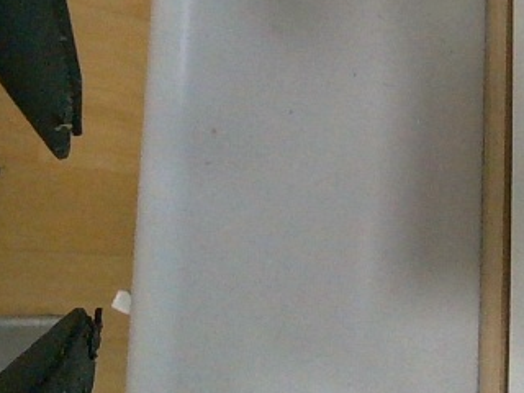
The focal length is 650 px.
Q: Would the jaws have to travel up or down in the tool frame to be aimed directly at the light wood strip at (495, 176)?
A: down
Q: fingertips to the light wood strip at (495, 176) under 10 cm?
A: no
